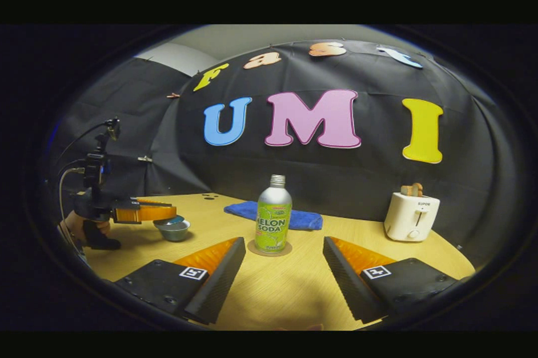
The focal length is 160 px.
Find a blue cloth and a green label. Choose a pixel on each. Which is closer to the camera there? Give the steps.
Blue cloth: at (306, 221), depth ≈ 46.6 cm
Green label: at (273, 213), depth ≈ 27.7 cm
Depths: 27.7 < 46.6
Answer: green label
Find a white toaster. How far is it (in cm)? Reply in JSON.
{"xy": [413, 211], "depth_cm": 30.1}
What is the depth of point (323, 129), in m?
0.51
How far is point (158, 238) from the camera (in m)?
0.27
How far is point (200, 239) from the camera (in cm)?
31.7
